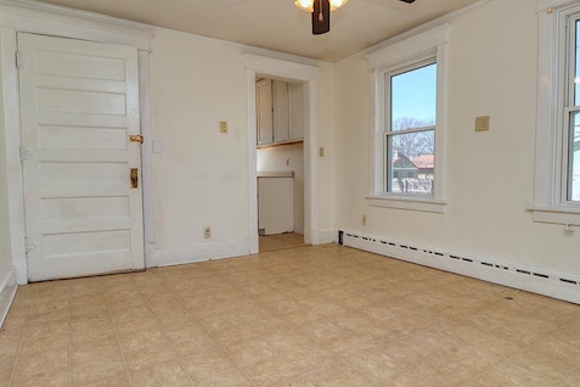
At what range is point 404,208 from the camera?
385cm

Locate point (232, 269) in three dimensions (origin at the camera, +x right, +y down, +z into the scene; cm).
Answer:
(-56, 76, 361)

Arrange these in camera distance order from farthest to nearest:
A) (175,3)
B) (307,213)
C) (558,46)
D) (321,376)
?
(307,213), (175,3), (558,46), (321,376)

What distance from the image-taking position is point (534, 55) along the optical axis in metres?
2.68

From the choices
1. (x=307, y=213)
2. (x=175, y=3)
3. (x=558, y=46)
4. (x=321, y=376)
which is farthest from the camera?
(x=307, y=213)

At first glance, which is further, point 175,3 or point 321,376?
point 175,3

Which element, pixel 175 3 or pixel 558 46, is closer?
pixel 558 46

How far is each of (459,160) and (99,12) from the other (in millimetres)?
3555

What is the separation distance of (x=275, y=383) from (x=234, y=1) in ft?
9.56

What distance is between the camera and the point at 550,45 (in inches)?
102

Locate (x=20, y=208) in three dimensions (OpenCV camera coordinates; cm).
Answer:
(-227, 13, 320)

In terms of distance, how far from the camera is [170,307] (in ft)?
8.64

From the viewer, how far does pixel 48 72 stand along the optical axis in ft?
10.7

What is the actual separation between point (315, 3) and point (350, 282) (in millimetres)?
2152

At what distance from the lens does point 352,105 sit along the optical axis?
4.54 meters

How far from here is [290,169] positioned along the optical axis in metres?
5.90

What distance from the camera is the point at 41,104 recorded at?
3255mm

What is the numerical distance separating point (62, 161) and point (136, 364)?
2.24 metres

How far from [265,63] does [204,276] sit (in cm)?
251

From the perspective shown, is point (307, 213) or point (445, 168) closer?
point (445, 168)

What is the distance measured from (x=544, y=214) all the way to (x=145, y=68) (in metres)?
3.76

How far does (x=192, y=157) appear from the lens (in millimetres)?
3927

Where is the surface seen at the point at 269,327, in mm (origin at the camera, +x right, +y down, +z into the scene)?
(-124, 835, 2232)
